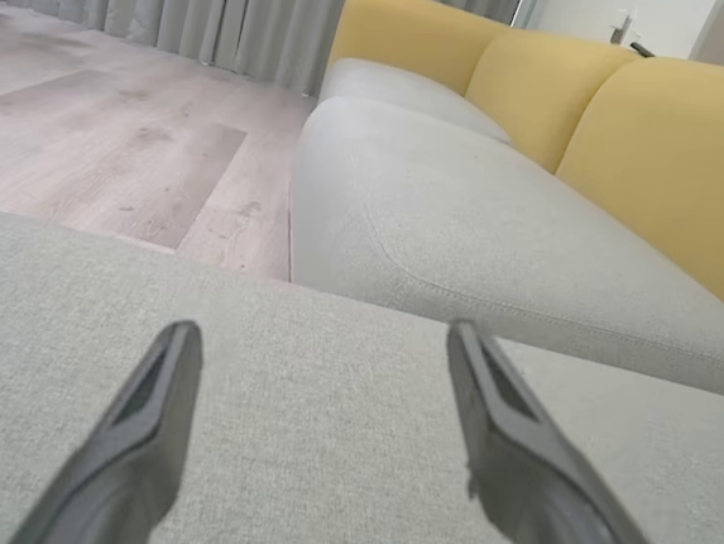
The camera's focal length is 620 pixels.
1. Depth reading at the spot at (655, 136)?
Around 131 centimetres.
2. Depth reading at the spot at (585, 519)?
Around 7 centimetres.
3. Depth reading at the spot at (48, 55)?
Around 252 centimetres.
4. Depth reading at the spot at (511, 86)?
Around 224 centimetres.
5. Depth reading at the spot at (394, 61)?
Around 285 centimetres.
